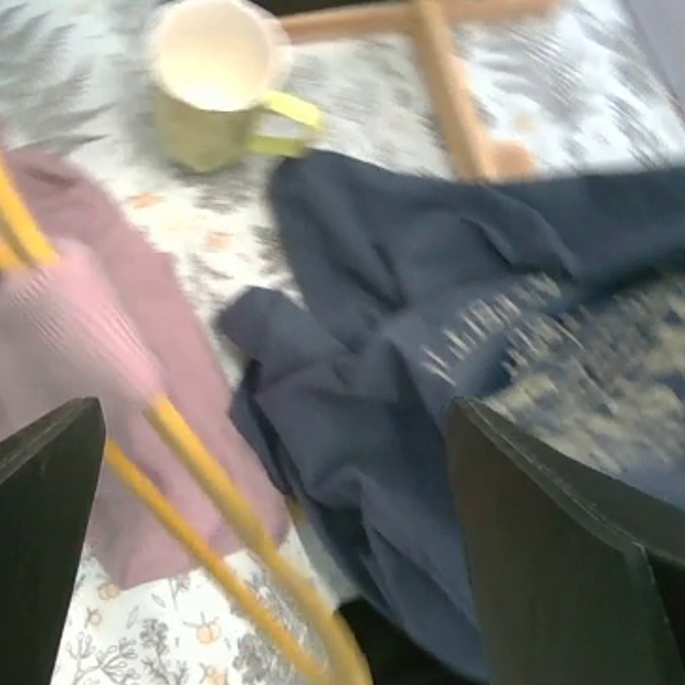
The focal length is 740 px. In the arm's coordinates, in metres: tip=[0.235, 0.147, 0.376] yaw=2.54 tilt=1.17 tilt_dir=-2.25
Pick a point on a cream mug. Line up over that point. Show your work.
Cream mug: at (217, 50)
Where the gripper would land: (173, 503)
Gap right in the image ≈ 0.009 m
Gap up in the image ≈ 0.278 m
Image right, in the arm's axes = (cos(yaw), sin(yaw)) = (cos(2.54), sin(2.54)) = (-0.824, 0.566)
Image up, in the arm's axes = (-sin(yaw), cos(yaw)) = (-0.566, -0.824)
Move = gap right · image right + gap up · image up = 0.009 · (-0.824, 0.566) + 0.278 · (-0.566, -0.824) = (-0.165, -0.224) m
Goal = tip + move = (0.235, 0.147) + (-0.165, -0.224) = (0.070, -0.077) m
Distance to move = √((-0.165)² + (-0.224)²) = 0.278 m
Already lined up (within 0.02 m)? 0.278 ≥ 0.02, so no
